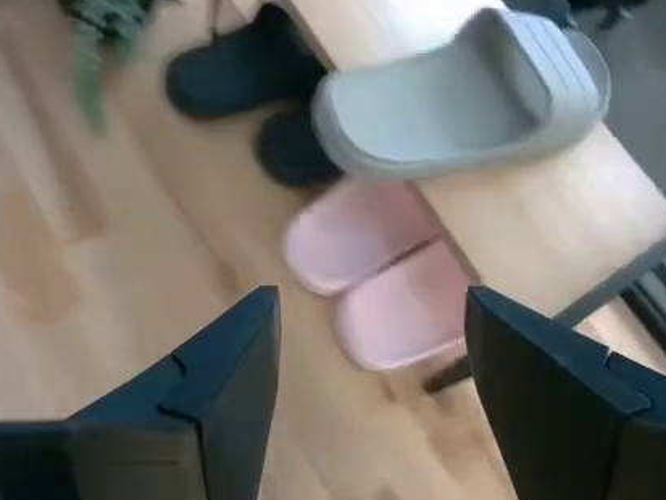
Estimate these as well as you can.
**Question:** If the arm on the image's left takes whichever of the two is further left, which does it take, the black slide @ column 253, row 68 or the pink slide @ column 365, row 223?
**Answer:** The black slide.

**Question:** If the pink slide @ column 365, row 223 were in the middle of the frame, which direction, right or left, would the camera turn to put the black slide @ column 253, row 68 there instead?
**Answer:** Left.

